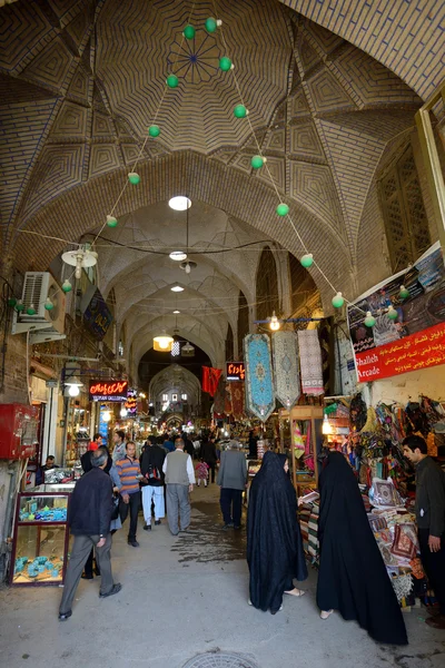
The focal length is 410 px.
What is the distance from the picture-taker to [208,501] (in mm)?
9258

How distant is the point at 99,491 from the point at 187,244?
9.87m

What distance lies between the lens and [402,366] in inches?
212

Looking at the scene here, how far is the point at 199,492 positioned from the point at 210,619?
741 centimetres

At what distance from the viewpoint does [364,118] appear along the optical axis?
5.92 meters

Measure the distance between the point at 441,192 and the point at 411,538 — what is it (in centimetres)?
320

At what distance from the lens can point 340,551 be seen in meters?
3.37

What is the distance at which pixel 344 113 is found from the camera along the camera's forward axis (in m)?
5.98

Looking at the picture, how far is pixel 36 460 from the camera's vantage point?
803 cm

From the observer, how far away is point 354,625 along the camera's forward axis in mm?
3293

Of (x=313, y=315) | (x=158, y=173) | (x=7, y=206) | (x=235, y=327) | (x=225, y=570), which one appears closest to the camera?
(x=225, y=570)

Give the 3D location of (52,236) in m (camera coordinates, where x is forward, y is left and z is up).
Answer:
(7.11, 2.96, 1.70)

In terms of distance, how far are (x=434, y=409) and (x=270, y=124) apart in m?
5.06

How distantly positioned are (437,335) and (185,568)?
395cm

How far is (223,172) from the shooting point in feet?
25.3

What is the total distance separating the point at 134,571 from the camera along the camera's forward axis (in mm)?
4652

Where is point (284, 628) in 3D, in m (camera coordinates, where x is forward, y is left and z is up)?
(3.28, -0.50, -2.36)

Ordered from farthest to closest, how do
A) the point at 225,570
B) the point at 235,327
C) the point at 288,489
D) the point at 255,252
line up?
the point at 235,327 > the point at 255,252 > the point at 225,570 > the point at 288,489

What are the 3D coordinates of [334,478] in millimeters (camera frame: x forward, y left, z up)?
(3521, -966, -1244)

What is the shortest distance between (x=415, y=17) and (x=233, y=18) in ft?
9.73

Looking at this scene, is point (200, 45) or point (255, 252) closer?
point (200, 45)

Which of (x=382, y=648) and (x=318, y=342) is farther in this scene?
(x=318, y=342)
